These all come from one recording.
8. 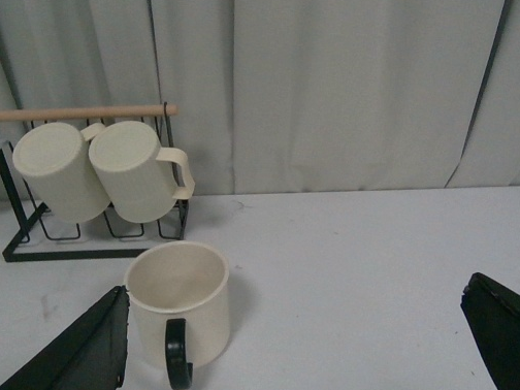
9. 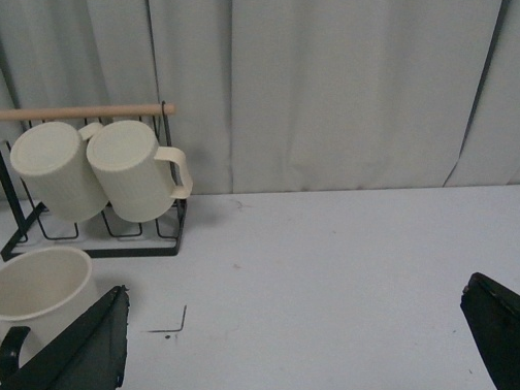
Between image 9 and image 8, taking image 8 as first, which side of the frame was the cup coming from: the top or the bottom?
the bottom
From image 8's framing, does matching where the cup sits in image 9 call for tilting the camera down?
yes
